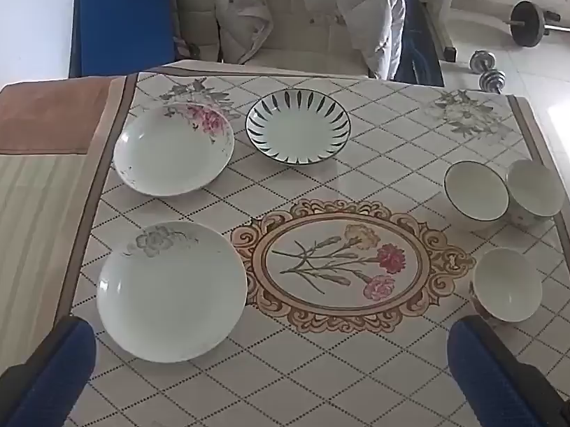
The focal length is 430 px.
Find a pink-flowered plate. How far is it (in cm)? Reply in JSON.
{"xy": [173, 148], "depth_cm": 74.2}
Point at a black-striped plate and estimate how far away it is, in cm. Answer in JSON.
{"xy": [297, 126], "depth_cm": 76.8}
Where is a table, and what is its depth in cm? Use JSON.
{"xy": [338, 403], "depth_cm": 49.4}
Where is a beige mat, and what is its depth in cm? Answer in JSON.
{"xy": [2, 235], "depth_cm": 63.8}
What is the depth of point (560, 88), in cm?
196.9
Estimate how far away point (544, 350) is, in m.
0.51
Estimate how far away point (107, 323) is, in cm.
52.8
